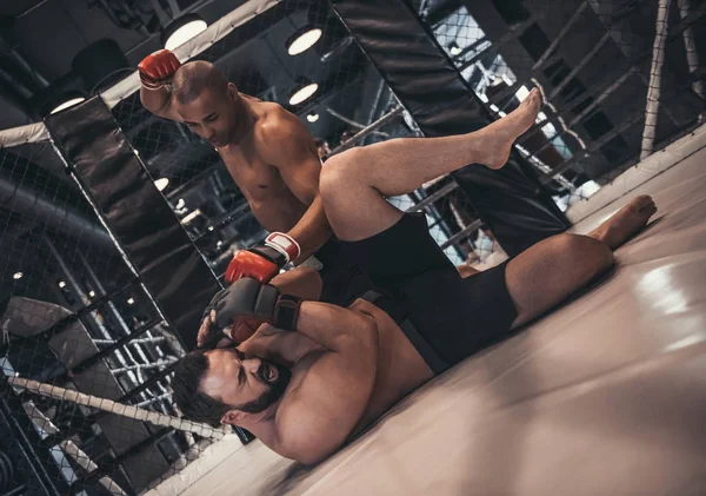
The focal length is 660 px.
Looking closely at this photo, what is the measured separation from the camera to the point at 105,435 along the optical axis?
3633 mm

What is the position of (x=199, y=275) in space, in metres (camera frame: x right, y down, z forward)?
(-0.70, 0.12, 2.98)

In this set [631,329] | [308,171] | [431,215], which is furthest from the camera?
[431,215]

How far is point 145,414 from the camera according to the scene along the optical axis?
3.03 meters

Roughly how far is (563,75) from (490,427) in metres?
4.74

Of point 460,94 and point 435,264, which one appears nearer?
point 435,264

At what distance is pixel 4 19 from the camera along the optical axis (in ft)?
15.6

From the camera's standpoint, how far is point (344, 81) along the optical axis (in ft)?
26.4

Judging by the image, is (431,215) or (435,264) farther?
(431,215)

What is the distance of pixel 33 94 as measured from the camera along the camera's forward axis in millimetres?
5230

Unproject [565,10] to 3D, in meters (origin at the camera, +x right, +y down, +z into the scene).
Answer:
(1.49, -1.67, 4.61)

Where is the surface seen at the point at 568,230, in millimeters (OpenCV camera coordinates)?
(929, -76, 2832)

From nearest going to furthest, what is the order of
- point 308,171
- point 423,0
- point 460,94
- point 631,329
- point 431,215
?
point 631,329
point 308,171
point 460,94
point 423,0
point 431,215

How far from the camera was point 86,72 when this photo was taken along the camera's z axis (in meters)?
4.43

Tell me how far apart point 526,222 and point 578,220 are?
0.90ft

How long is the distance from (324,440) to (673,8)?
379 centimetres

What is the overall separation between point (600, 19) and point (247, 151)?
3264 millimetres

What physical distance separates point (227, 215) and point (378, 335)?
10.2 ft

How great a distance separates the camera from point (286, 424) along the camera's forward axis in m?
1.53

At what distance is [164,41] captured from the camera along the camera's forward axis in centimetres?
421

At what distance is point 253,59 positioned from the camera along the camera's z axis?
6.79 meters

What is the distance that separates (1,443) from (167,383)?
128 inches

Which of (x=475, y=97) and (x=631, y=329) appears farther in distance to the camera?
(x=475, y=97)
